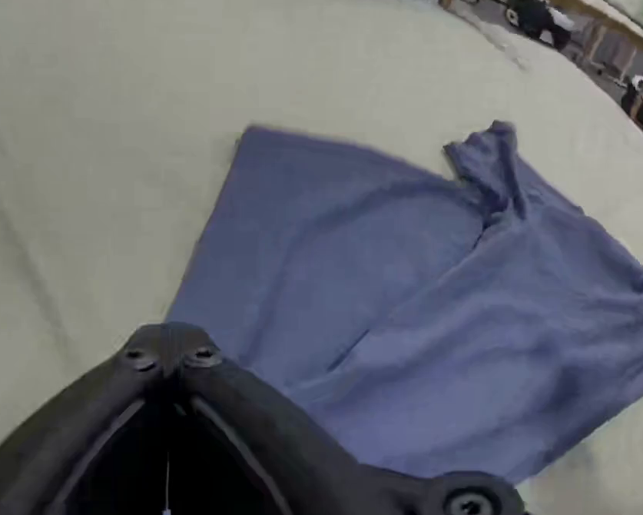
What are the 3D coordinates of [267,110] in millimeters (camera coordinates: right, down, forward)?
(-51, -147, 424)

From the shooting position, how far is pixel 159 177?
313 millimetres

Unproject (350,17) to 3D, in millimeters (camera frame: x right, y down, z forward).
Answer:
(76, -422, 723)

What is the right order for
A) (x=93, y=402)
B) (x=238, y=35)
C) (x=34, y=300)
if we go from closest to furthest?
(x=93, y=402) < (x=34, y=300) < (x=238, y=35)

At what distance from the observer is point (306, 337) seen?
0.280 meters

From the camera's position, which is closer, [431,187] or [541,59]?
[431,187]

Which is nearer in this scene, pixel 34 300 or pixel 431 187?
pixel 34 300

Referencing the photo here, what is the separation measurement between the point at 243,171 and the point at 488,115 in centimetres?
43.6

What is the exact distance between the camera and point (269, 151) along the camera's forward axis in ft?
1.214

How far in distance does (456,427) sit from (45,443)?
0.266 meters

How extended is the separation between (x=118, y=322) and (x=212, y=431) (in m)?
0.174

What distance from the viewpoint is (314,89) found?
48.7 centimetres

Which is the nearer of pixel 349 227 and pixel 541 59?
pixel 349 227

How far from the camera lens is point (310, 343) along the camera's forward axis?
0.279 meters

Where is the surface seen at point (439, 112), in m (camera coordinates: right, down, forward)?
(0.165, -0.178, 0.561)

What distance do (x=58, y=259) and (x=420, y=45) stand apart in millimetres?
711

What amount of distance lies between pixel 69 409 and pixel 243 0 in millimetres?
718

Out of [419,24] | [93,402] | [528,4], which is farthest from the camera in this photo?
[528,4]

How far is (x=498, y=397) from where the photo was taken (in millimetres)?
307

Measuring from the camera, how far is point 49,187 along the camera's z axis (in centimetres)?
26.4

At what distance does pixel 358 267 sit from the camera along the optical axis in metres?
0.333

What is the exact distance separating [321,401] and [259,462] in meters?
0.184

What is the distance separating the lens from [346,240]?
0.344 meters
